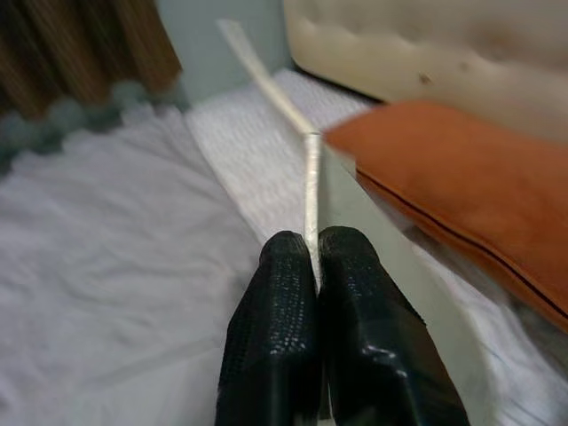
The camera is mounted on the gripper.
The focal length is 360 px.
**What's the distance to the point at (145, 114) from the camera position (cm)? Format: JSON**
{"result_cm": 91.3}

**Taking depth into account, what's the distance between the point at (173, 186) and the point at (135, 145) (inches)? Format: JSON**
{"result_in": 8.8}

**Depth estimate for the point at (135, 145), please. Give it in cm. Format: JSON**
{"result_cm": 82.8}

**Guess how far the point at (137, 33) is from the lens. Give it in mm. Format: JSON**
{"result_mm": 765}

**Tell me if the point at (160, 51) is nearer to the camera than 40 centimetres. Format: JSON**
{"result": false}

